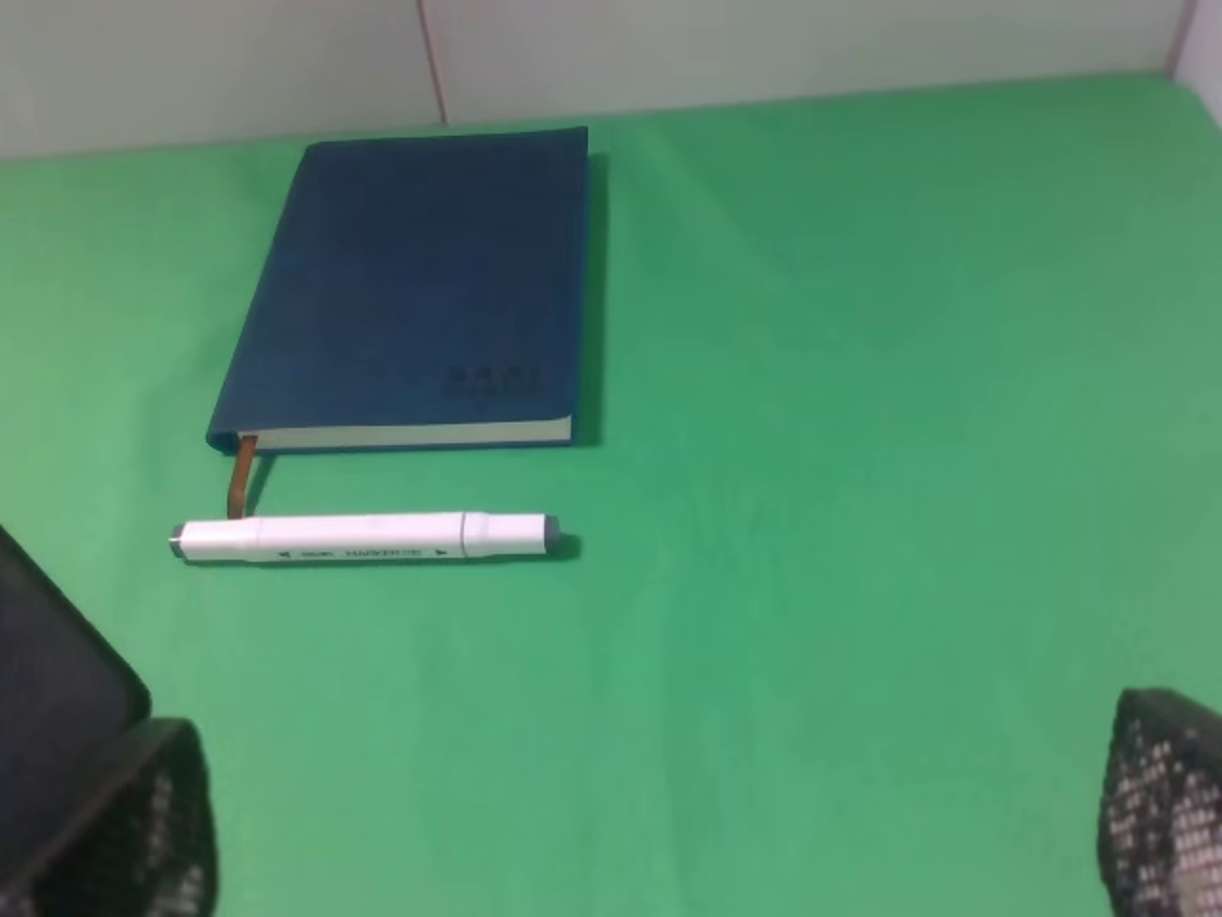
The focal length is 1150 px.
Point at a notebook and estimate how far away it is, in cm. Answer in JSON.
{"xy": [413, 319], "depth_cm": 53.1}
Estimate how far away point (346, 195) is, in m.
0.604
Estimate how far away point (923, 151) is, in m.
0.620
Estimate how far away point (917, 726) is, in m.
0.393
